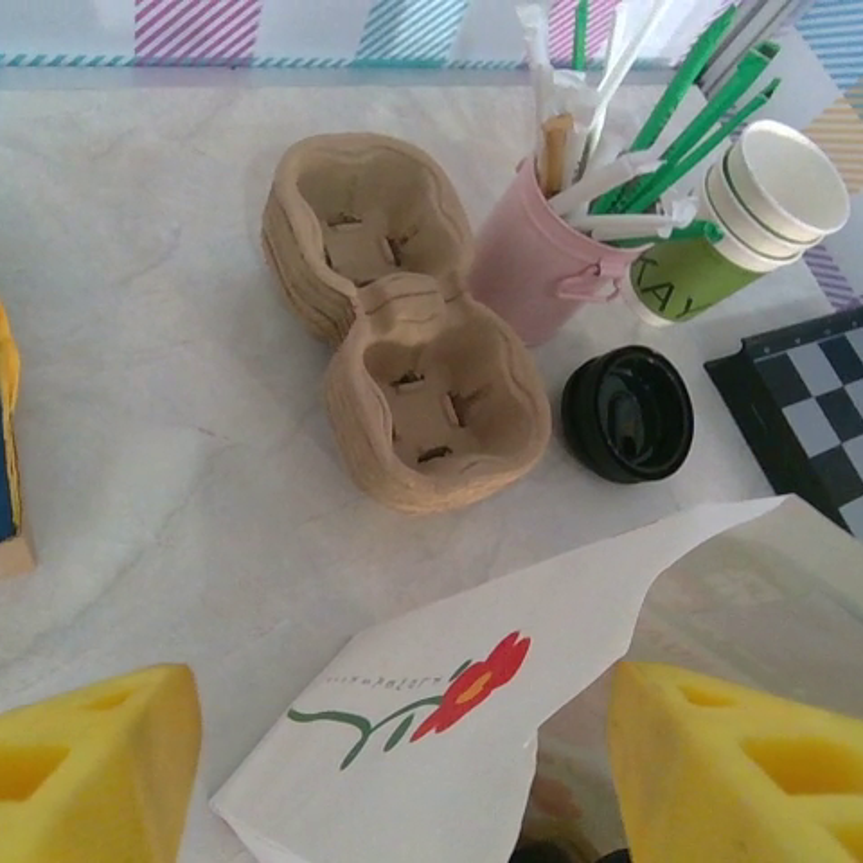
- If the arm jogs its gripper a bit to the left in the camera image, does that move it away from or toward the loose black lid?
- Away from
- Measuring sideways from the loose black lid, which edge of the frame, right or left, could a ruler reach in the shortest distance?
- Right
